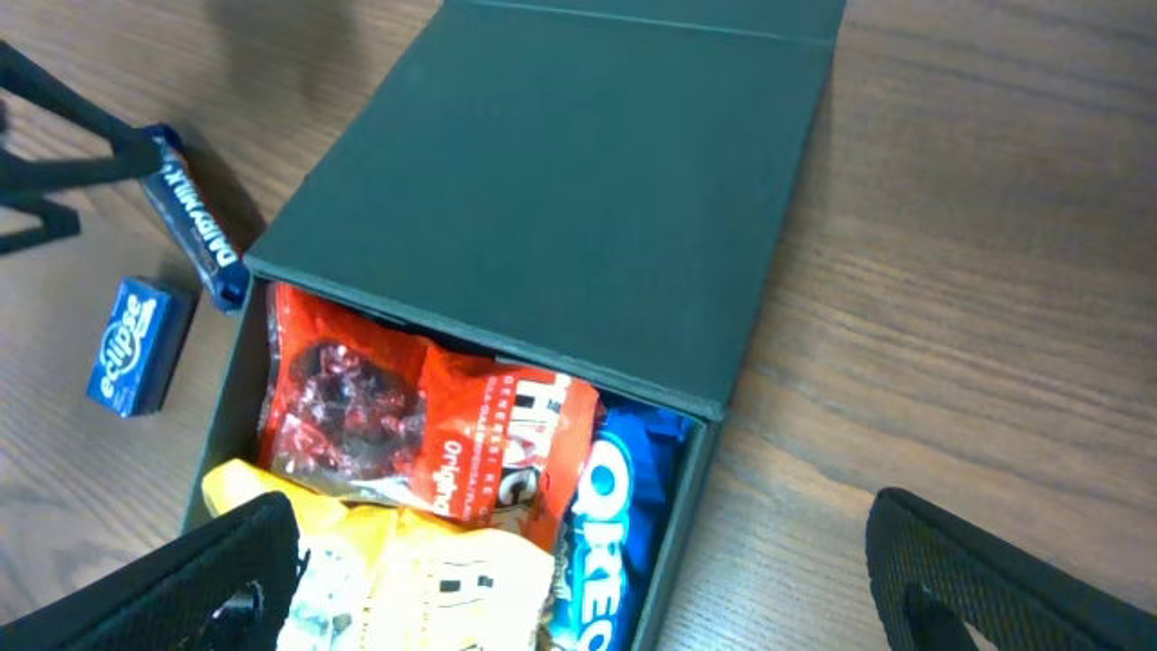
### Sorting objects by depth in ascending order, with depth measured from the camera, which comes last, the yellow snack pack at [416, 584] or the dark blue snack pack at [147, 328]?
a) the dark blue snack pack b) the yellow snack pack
a) the dark blue snack pack

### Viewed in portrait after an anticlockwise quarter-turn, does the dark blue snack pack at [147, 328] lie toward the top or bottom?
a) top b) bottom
b) bottom

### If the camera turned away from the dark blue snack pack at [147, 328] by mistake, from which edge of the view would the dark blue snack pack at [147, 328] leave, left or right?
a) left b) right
a) left

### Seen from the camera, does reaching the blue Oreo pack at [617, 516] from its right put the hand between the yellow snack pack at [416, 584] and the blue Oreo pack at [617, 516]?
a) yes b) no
b) no

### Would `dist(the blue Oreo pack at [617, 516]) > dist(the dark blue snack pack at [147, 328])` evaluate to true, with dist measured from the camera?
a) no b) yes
a) no

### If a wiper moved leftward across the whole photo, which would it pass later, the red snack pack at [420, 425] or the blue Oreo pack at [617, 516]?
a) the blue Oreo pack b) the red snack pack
b) the red snack pack

